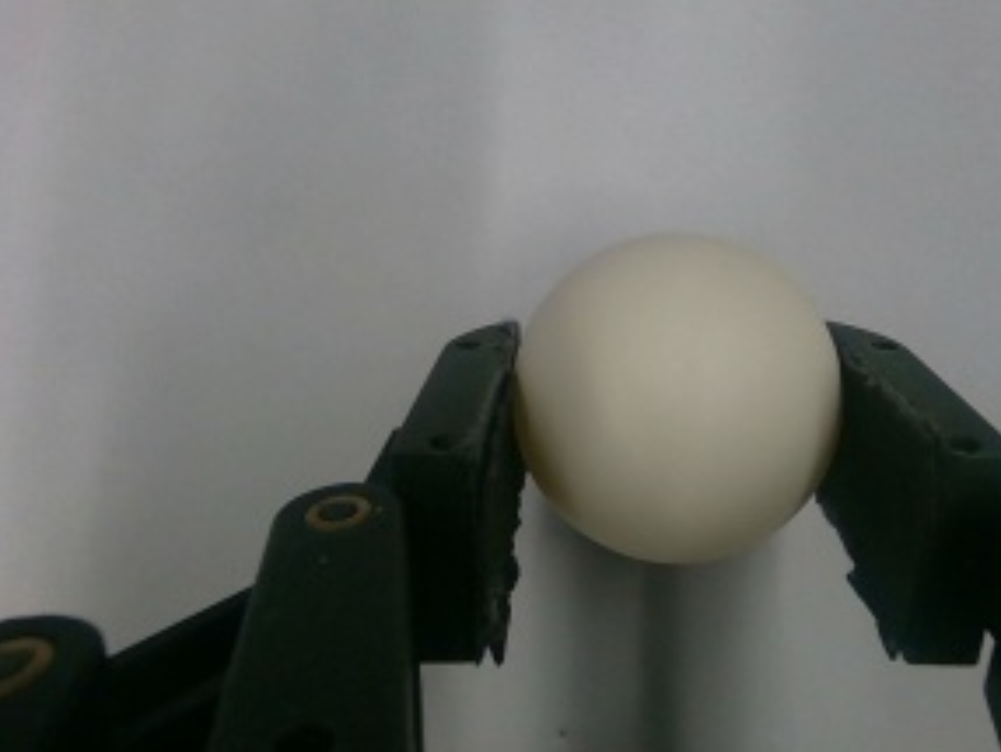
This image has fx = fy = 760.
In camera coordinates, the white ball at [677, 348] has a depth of 7.2 centimetres.
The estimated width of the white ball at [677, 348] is 3.3 centimetres.
